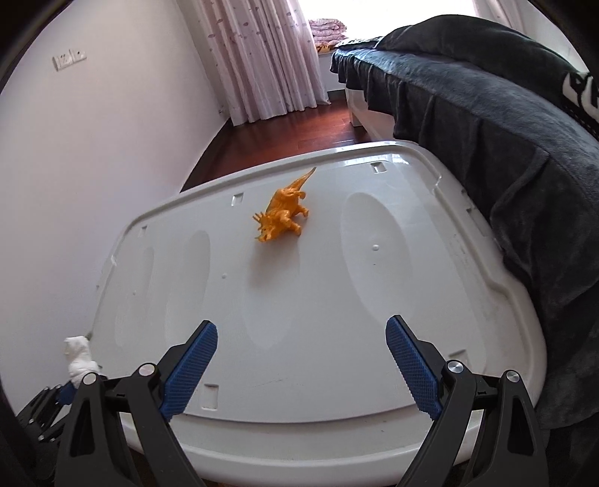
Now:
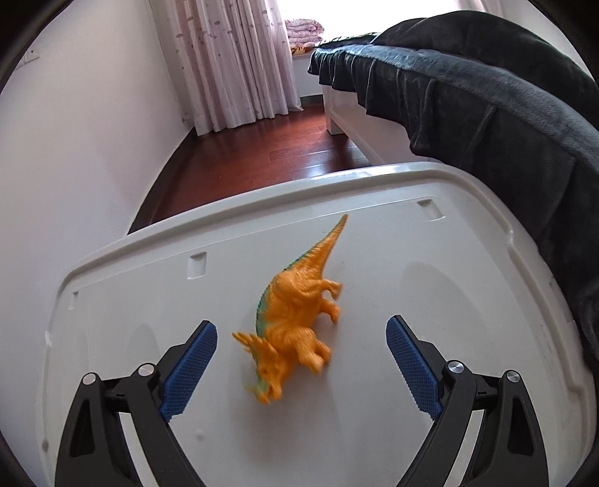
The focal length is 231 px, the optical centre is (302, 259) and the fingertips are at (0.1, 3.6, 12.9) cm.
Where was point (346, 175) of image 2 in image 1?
[330, 150]
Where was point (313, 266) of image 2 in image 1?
[295, 187]
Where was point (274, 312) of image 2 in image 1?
[273, 205]
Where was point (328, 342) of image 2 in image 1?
[299, 224]
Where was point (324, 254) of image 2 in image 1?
[301, 182]
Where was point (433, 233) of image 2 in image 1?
[376, 179]
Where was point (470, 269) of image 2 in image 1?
[394, 196]
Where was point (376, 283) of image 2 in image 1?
[332, 202]
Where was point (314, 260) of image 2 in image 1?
[295, 184]
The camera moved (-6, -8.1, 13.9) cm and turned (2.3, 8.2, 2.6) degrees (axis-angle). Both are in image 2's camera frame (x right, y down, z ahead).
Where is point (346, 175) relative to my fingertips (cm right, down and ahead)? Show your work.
Match in image 1: (330, 150)
Lens distortion: small
Corrected for the turn = (330, 150) rotated by (-2.3, -8.2, -2.6) degrees = (292, 161)
Parallax in x = 292 − 346 = -54 px
Pixels from centre = 292 − 302 = -10 px
Depth = (focal length × move right − pixels from centre × move ahead) ÷ parallax = (231 × (-6) − (-10) × 13.9) ÷ (-54) = (-1386 − (-139)) ÷ (-54) = -1247 ÷ (-54) = 23.1 cm
Right of the camera ≈ 4.7 cm
Down from the camera ≈ -8.9 cm
Offset = (right, down, depth) − fingertips = (4.7, -8.9, 23.1) − (0.1, 3.6, 12.9) = (4.6, -12.5, 10.2) cm
Between the fingers? no
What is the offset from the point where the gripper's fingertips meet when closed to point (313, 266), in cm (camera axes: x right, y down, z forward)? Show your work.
Match in image 1: (295, 187)
Lens distortion: small
Corrected for the turn = (295, 187) rotated by (-2.3, -8.2, -2.6) degrees = (259, 197)
Parallax in y = 197 − 266 = -69 px
Pixels from centre = 197 − 259 = -62 px
Depth = (focal length × move down − pixels from centre × move ahead) ÷ parallax = (231 × (-8.1) − (-62) × 13.9) ÷ (-69) = (-1871.1 − (-861.8)) ÷ (-69) = -1009.3 ÷ (-69) = 14.6 cm
Right of the camera = (x − centre x) × depth ÷ focal length = (313 − 302) × 14.6 ÷ 231 = 0.7 cm
Down from the camera = (y − centre y) × depth ÷ focal length = (266 − 259) × 14.6 ÷ 231 = 0.4 cm
Offset = (right, down, depth) − fingertips = (0.7, 0.4, 14.6) − (0.1, 3.6, 12.9) = (0.6, -3.2, 1.7) cm
Between the fingers? no
